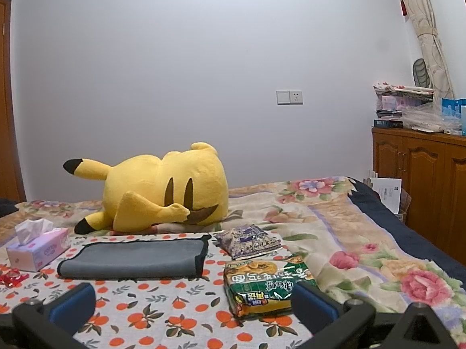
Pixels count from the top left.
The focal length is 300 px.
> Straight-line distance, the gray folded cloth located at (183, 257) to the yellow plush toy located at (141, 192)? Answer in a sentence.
The actual distance between the gray folded cloth located at (183, 257) and the yellow plush toy located at (141, 192) is close to 32.0 cm.
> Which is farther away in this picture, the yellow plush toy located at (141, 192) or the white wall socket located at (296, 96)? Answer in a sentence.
Of the yellow plush toy located at (141, 192) and the white wall socket located at (296, 96), the one farther from the camera is the white wall socket.
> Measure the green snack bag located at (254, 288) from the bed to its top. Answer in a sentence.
The green snack bag located at (254, 288) rises 4.5 cm from the bed.
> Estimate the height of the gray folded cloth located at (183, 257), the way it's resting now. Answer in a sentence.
The gray folded cloth located at (183, 257) stands 3.2 cm high.
